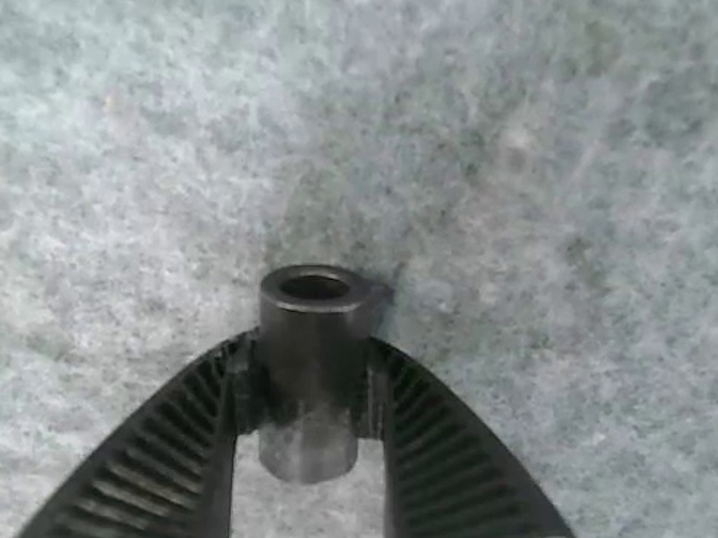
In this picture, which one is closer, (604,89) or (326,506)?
(604,89)

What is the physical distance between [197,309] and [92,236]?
0.022 metres

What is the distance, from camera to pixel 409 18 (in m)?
0.101

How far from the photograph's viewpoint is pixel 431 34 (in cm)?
10.2

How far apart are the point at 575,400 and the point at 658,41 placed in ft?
0.219

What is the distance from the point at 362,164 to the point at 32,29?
5.6 cm

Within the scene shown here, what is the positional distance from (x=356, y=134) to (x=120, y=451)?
0.060 meters

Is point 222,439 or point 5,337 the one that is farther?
point 5,337

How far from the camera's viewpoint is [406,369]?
0.369 feet

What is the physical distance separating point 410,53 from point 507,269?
4.1 cm

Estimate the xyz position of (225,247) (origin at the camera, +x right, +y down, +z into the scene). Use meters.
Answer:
(-0.024, -0.004, 0.117)

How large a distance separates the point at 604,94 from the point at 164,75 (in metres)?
0.071

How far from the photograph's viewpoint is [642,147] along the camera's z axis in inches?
4.29

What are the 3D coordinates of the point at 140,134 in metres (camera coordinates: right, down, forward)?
(-0.036, -0.022, 0.109)

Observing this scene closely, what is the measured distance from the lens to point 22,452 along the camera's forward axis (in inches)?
5.29

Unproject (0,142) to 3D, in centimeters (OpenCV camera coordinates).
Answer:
(-6.0, -2.1, 11.0)

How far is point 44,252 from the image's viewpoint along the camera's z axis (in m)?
0.118

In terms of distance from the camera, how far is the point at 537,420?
0.130m

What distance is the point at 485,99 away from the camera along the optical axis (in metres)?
0.106

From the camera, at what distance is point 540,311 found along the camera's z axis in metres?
0.121
